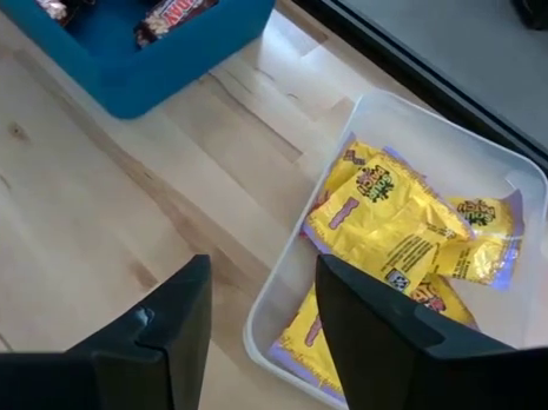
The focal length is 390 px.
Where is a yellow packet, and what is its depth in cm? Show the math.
Pixel: (384, 222)
Edge pixels: (345, 183), (426, 272)
Apparent size = √((426 - 345)² + (272 - 183)²) = 120 px
Physical size ≈ 7.4 cm
Distance = focal length · physical size / apparent size = 390 · 7.4 / 120 = 24.1 cm
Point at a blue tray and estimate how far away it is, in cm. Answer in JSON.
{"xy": [127, 75], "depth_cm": 24.4}
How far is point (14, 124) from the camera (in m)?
0.279
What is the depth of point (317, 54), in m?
0.347
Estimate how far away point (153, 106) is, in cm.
29.7
